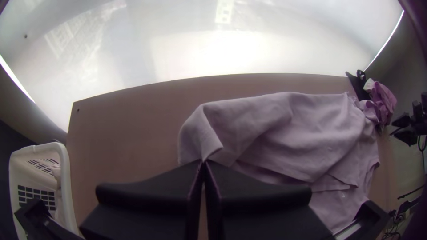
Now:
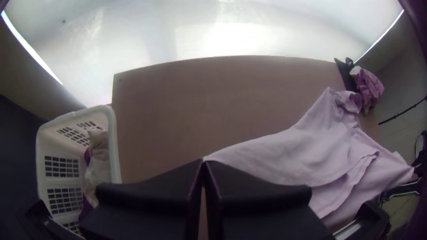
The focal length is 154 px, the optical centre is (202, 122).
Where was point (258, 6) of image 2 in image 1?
[256, 9]
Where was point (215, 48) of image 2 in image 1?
[202, 66]
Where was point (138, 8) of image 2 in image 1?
[103, 16]
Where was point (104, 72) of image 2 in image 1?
[75, 97]
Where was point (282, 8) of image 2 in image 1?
[285, 11]
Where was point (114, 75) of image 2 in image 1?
[74, 104]
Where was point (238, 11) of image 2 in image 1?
[230, 15]
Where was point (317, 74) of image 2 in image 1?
[330, 92]
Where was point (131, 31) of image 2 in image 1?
[97, 47]
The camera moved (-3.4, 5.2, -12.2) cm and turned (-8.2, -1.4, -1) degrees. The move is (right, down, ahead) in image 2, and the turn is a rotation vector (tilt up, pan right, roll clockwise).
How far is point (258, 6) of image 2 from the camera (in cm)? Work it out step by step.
Match in image 1: (256, 9)
Lens distortion: too large to triangulate
Depth by eye ≈ 36.6 cm
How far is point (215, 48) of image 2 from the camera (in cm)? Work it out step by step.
Match in image 1: (202, 66)
Lens distortion: too large to triangulate
Depth by eye ≈ 53.3 cm
